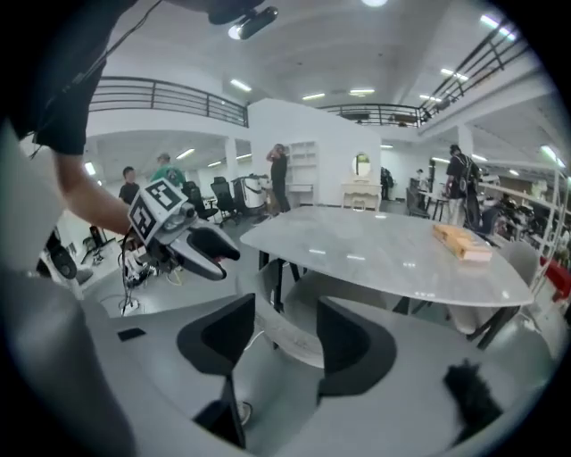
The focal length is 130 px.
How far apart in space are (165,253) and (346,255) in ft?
1.417

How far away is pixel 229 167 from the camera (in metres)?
3.656

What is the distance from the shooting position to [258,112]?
136.99 inches

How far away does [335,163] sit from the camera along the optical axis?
130.47 inches

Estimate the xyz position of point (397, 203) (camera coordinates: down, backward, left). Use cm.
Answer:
(-92.6, -425.4, -427.6)

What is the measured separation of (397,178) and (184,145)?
798.3 cm

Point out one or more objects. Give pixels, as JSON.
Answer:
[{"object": "backrest", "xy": [284, 337]}]

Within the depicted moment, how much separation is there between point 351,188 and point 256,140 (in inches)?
130.52

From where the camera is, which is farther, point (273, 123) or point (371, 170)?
point (273, 123)

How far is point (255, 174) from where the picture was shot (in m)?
4.322

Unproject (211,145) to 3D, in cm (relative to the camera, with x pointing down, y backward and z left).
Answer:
(-311.0, -421.6, 283.2)

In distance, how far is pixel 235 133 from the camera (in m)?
3.408

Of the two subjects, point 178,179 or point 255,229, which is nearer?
point 255,229

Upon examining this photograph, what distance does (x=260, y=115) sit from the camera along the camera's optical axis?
349.9 centimetres

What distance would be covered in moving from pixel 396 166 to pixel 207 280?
667.6cm

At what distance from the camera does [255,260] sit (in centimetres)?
170.1

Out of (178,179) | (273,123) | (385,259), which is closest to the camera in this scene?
(385,259)

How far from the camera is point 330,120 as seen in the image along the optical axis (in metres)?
2.926
